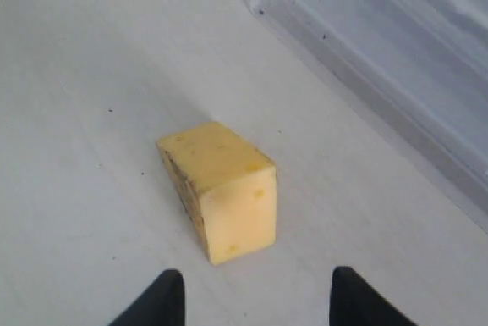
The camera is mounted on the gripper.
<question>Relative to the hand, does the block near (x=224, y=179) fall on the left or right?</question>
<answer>Left</answer>
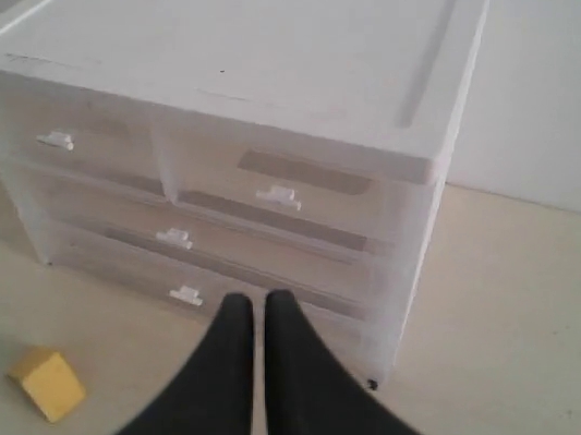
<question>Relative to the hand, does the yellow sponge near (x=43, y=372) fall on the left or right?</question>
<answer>Left</answer>
